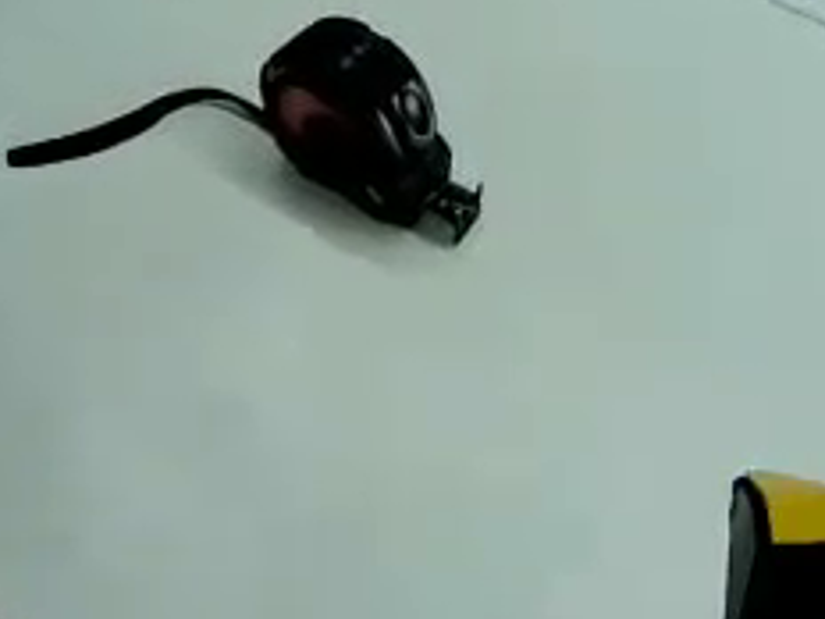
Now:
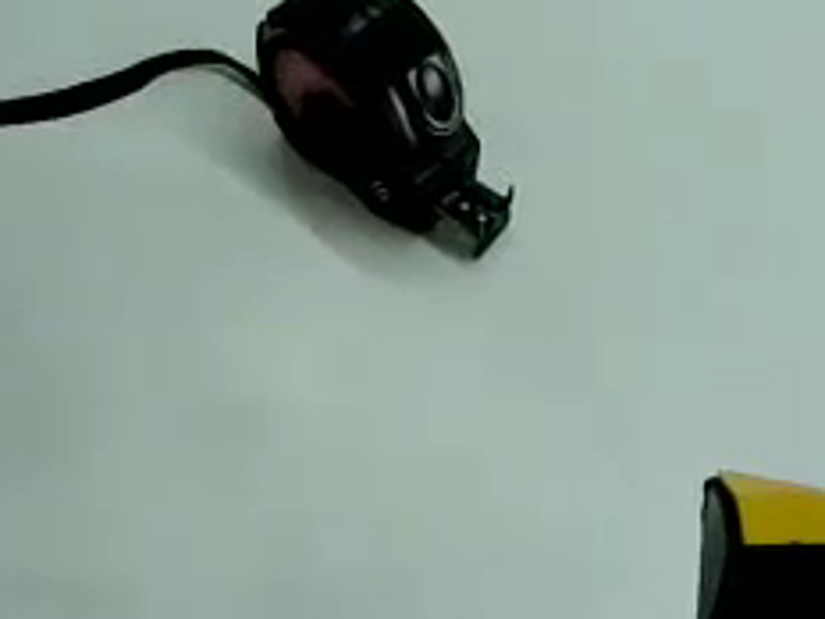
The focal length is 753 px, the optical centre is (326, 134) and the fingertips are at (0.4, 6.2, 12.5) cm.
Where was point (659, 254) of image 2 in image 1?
[609, 235]
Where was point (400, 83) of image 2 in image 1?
[385, 106]
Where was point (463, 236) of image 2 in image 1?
[444, 227]
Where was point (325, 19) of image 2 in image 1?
[319, 59]
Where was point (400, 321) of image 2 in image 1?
[391, 314]
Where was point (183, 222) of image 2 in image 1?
[205, 236]
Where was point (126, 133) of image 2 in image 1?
[143, 164]
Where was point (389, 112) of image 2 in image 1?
[379, 130]
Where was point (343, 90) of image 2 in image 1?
[340, 115]
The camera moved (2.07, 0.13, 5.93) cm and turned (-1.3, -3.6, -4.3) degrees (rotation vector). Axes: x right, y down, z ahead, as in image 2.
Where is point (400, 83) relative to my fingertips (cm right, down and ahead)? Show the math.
In image 1: (385, 106)
Lens distortion: small
Without the rotation = (385, 106) rotated by (1.3, 3.6, 4.3) degrees = (436, 95)
Disparity in x = 436 − 400 = 36 px
Pixels from centre = 436 − 326 = 110 px
Depth = (focal length × move right − pixels from centre × move ahead) / disparity = (753 × 2.07 − 110 × 5.93) / 36 = (1558.71 − 652.3) / 36 = 906.41 / 36 = 25.2 cm
Right of the camera = (x − centre x) × depth / focal length = (400 − 326) × 25.2 / 753 = 2.5 cm
Down from the camera = (y − centre y) × depth / focal length = (83 − 134) × 25.2 / 753 = -1.7 cm
From the fingertips = (right, down, depth) − fingertips = (2.5, -1.7, 25.2) − (0.4, 6.2, 12.5) = (2.1, -7.9, 12.7) cm
Between the fingers? no
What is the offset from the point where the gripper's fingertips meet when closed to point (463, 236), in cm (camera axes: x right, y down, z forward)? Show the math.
In image 1: (444, 227)
Lens distortion: too large to triangulate
Estimated depth ≈ 29.5 cm
Right of the camera ≈ 5.5 cm
Down from the camera ≈ 4.1 cm
From the fingertips = (right, down, depth) − fingertips = (5.5, 4.1, 29.5) − (0.4, 6.2, 12.5) = (5.1, -2.1, 17.0) cm
Between the fingers? no
